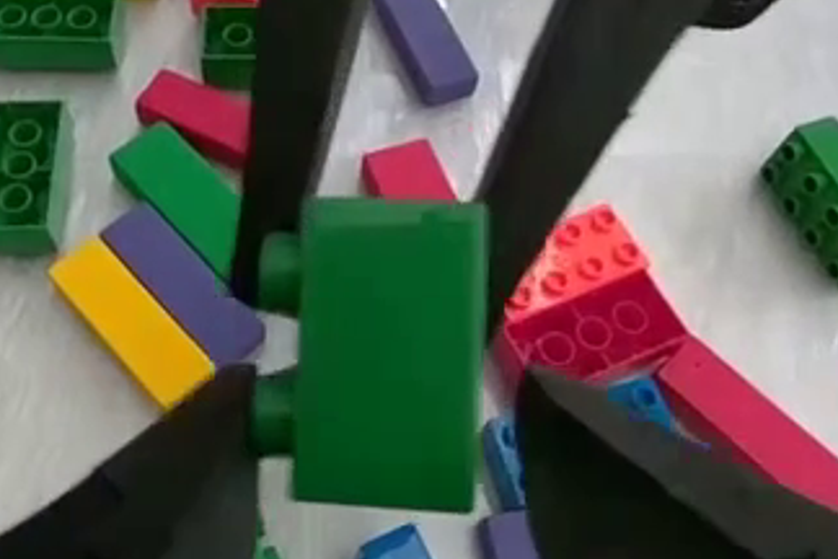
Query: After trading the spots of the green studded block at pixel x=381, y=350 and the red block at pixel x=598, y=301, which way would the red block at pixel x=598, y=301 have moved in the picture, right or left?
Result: left
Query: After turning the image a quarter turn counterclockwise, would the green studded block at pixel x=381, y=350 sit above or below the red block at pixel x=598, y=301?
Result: below
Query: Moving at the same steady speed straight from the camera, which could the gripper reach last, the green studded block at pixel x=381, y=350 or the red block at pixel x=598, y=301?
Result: the red block
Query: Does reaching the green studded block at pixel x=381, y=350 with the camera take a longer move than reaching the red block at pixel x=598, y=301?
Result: no
